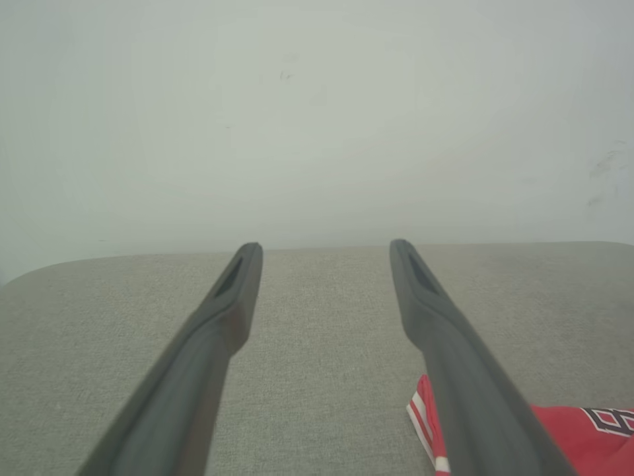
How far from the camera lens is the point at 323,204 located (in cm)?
69.6

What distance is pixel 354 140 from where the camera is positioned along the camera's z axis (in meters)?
0.637

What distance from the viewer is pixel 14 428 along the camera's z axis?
0.268m

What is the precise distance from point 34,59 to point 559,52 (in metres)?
0.960

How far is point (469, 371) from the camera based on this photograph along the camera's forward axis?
63 mm

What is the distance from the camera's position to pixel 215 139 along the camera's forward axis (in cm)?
62.3

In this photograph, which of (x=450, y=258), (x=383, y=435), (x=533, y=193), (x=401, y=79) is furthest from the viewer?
(x=533, y=193)

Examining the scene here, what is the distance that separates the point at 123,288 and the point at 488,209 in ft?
2.382

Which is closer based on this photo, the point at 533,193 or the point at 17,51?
the point at 17,51

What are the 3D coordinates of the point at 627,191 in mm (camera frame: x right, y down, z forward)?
(779, -116, 730)

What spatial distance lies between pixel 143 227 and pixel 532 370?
0.712 m

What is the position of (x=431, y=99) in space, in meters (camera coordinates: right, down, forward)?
(0.225, -0.273, 0.609)

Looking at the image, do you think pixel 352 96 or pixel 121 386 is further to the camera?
pixel 352 96

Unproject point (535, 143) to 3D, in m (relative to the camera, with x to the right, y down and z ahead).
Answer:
(0.480, -0.208, 0.661)

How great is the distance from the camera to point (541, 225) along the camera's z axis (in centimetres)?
75.7

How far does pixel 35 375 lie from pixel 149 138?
438mm

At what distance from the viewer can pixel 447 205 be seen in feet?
2.348

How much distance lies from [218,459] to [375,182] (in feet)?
1.823

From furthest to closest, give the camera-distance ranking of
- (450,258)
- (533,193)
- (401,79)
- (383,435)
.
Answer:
(533,193), (401,79), (450,258), (383,435)

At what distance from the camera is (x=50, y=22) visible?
0.520 m

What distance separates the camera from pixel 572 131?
0.653 meters

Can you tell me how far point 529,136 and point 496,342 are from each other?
1.746 feet

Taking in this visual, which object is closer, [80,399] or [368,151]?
[80,399]
